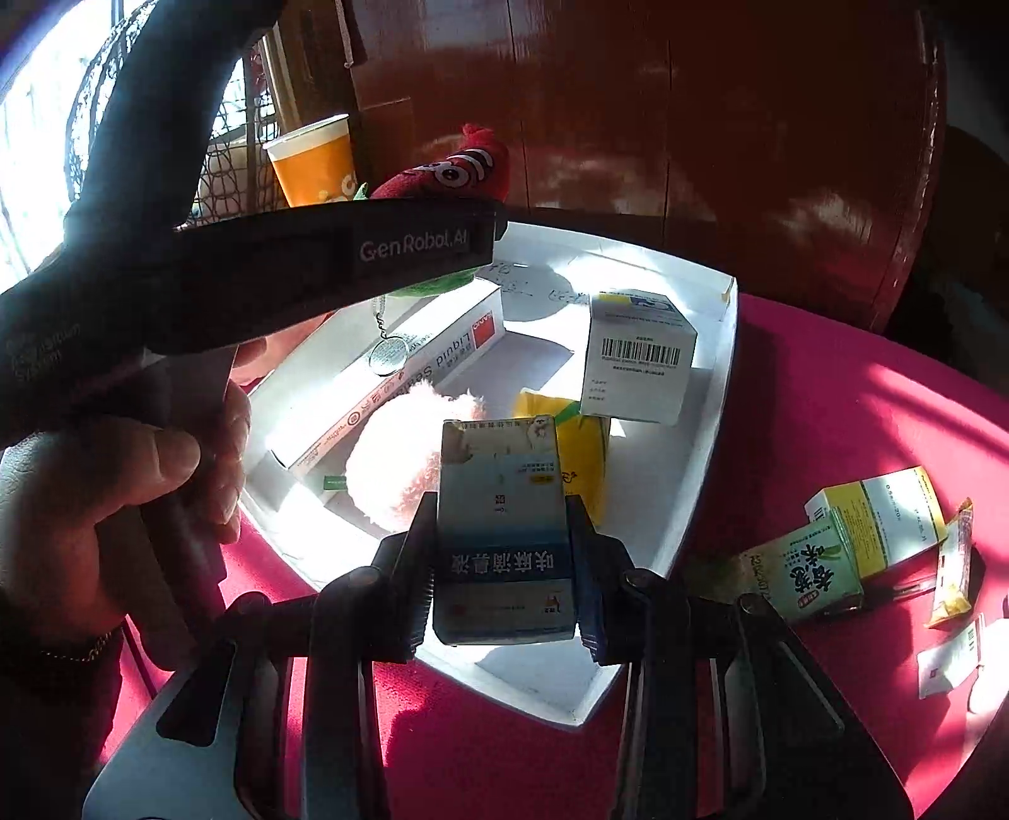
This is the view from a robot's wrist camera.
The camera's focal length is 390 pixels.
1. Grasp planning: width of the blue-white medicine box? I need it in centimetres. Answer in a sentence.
The real-world width of the blue-white medicine box is close to 3.5 cm.
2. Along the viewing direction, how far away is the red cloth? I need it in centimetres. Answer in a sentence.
From the look of it, the red cloth is 20.4 cm from the camera.
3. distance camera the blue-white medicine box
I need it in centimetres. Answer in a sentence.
In camera coordinates, the blue-white medicine box has a depth of 9.7 cm.
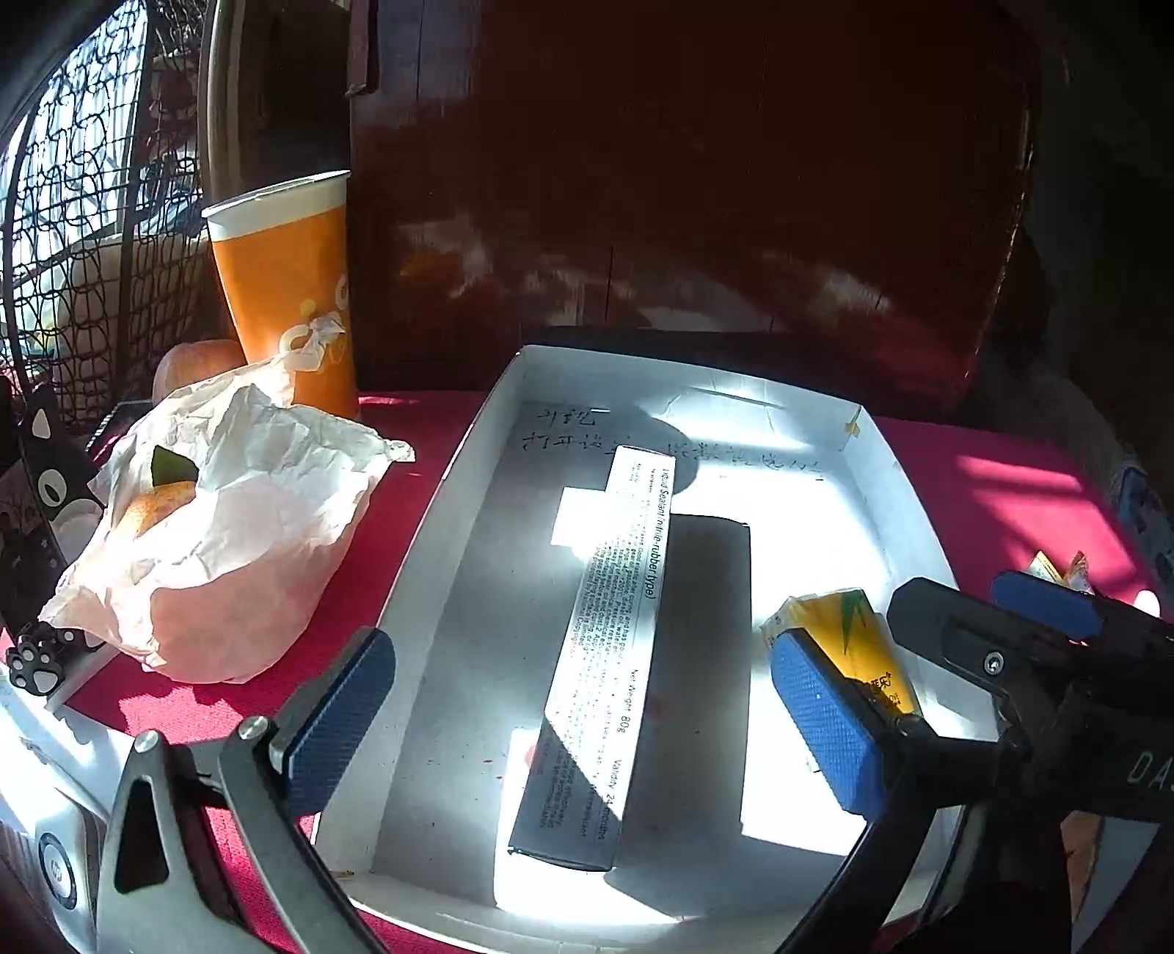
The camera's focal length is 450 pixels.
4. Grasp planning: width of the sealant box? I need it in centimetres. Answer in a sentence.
The real-world width of the sealant box is close to 2.8 cm.
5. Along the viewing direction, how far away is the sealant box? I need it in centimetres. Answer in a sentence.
From the look of it, the sealant box is 13.5 cm from the camera.
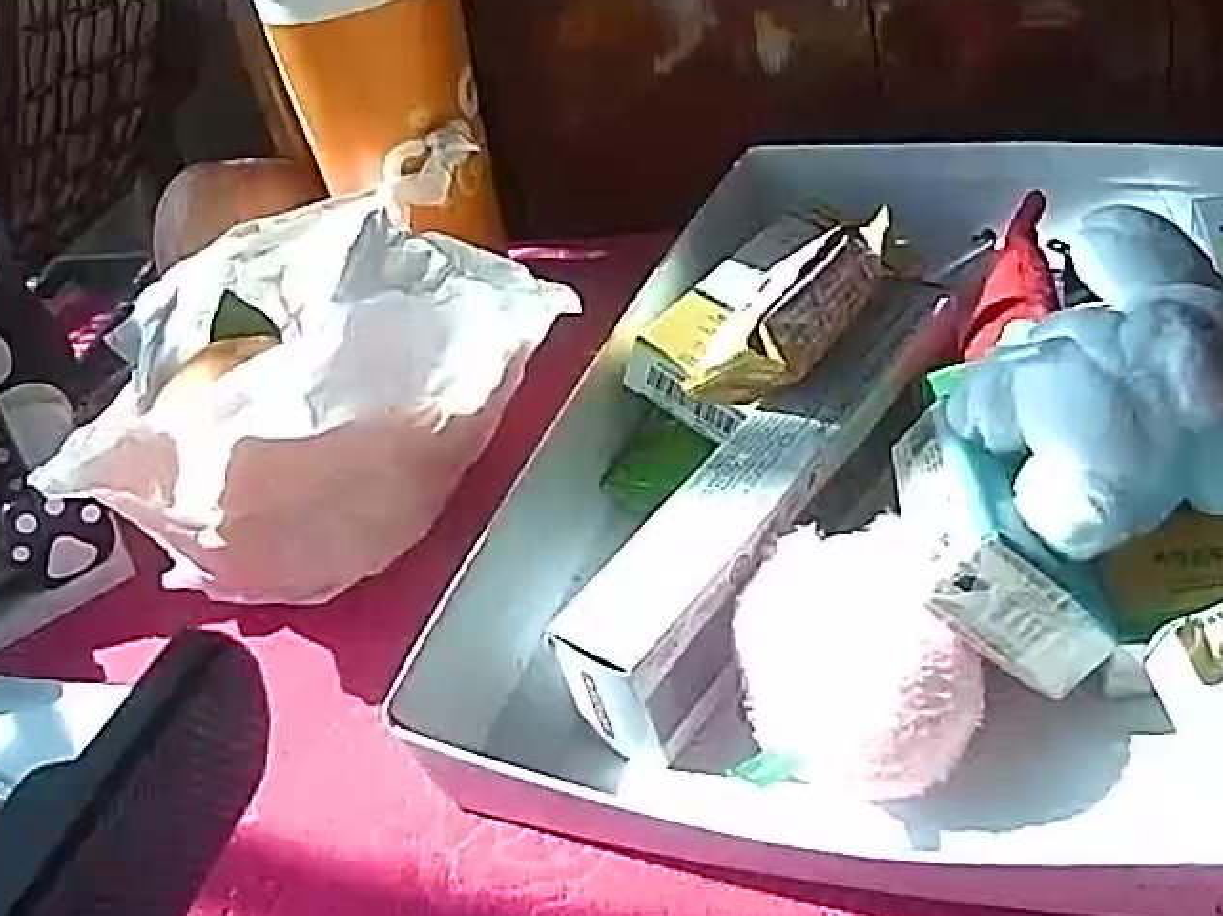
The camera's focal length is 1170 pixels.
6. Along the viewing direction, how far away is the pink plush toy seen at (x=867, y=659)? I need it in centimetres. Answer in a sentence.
From the look of it, the pink plush toy seen at (x=867, y=659) is 26.2 cm from the camera.
